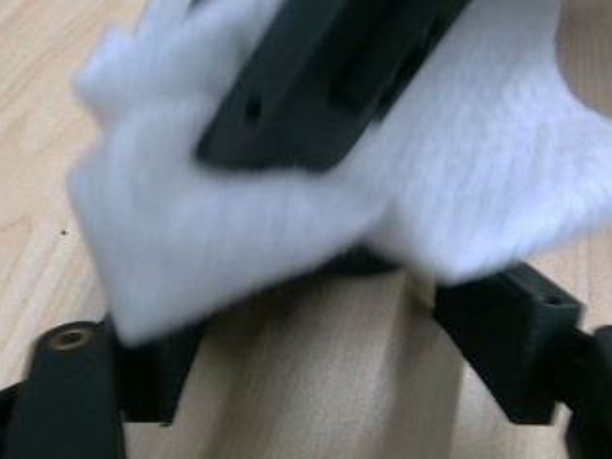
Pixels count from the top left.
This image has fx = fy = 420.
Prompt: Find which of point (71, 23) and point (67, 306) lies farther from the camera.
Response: point (71, 23)

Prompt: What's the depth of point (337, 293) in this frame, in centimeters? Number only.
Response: 11

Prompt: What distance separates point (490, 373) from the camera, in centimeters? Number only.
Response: 7

